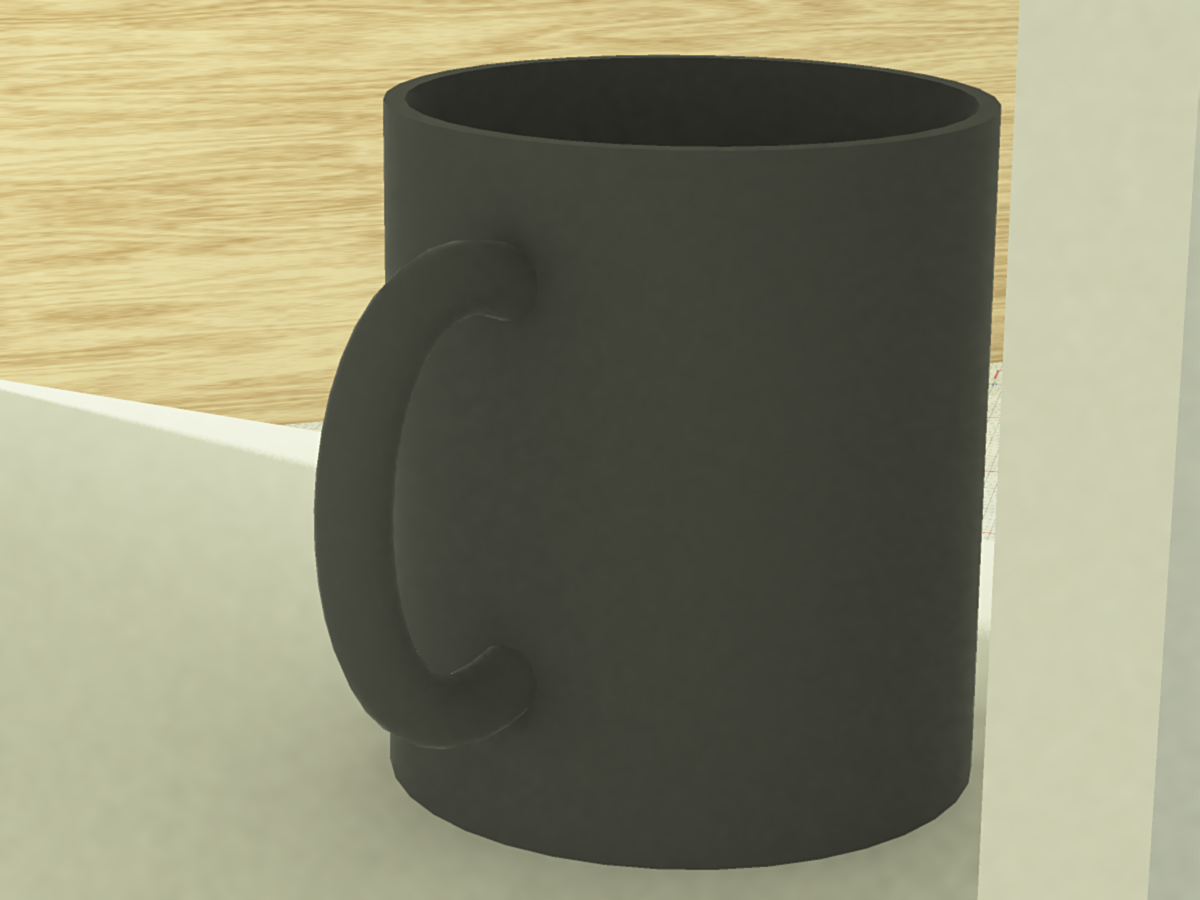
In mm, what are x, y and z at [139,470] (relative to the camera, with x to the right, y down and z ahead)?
(-92, 4, 589)

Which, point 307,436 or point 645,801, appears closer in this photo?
point 645,801

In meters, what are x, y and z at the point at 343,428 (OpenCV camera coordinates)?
(-0.032, -0.003, 0.364)

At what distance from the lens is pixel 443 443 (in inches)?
15.87

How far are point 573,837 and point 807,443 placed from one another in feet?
0.21

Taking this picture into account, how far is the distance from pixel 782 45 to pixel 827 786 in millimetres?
4131

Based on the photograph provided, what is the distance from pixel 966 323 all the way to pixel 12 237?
384.0cm

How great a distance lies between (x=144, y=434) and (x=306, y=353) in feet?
12.25

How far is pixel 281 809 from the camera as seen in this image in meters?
0.42

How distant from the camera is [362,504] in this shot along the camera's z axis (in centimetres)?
36.5

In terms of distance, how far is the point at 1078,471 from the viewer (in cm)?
24.7

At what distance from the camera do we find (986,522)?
12.805 ft

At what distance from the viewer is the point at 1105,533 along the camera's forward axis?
9.74 inches

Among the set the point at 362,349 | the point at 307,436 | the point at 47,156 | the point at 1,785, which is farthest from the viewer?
the point at 47,156

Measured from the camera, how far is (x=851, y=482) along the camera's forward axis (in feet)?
1.29

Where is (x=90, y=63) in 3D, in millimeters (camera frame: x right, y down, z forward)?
(-710, -538, 4109)

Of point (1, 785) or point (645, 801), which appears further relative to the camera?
point (1, 785)

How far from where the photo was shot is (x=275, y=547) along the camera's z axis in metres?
0.54

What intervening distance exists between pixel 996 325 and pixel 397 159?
14.376ft

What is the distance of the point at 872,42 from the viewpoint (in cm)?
452.7

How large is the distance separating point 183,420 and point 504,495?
0.24m

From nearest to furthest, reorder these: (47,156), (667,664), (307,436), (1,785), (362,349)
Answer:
1. (362,349)
2. (667,664)
3. (1,785)
4. (307,436)
5. (47,156)

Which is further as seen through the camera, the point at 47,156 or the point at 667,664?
the point at 47,156
